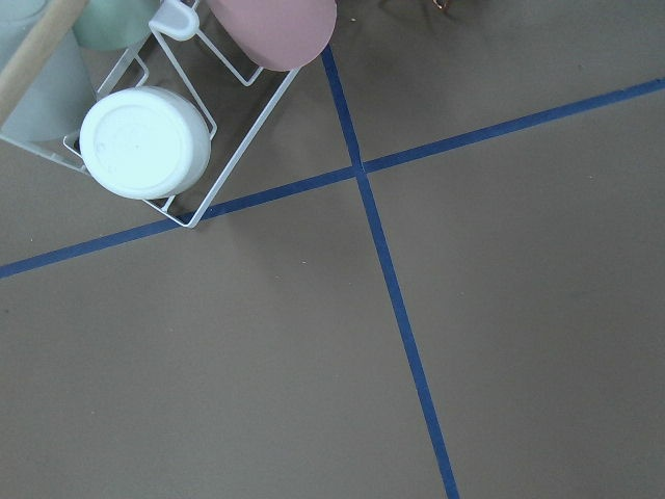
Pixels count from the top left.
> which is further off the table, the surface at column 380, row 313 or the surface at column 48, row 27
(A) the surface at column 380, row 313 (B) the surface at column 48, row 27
B
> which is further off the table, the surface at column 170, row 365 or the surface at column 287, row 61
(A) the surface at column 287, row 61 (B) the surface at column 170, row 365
A
